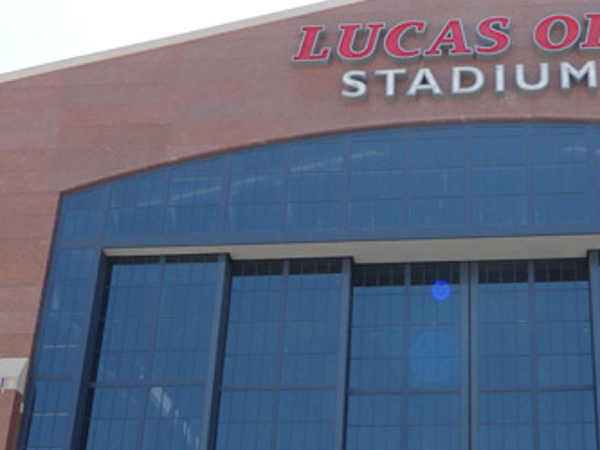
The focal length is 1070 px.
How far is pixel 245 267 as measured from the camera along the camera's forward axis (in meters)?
61.2

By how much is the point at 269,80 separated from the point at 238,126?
3.35m

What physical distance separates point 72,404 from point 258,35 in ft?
77.1

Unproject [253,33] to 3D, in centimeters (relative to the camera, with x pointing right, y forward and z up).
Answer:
(-265, 6410, 1120)

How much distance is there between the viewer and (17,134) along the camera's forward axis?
6452cm

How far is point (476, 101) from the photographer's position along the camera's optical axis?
5982 centimetres

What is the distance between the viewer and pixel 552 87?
59.0m

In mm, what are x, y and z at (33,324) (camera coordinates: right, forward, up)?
(-14032, 58714, -5344)

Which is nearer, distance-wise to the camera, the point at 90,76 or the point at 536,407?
the point at 536,407

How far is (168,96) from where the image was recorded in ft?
209

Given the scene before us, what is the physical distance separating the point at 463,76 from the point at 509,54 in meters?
2.82

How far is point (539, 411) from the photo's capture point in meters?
54.8

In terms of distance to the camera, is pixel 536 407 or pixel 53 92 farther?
pixel 53 92

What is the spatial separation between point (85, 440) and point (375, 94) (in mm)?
24582

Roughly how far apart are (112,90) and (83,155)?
4.37m

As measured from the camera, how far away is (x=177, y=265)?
6113cm

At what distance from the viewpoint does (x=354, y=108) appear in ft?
201

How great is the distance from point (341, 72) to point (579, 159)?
1451 cm

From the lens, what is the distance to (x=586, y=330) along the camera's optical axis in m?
56.4

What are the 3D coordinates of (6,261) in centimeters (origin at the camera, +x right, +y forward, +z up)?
(-1592, 6084, -207)
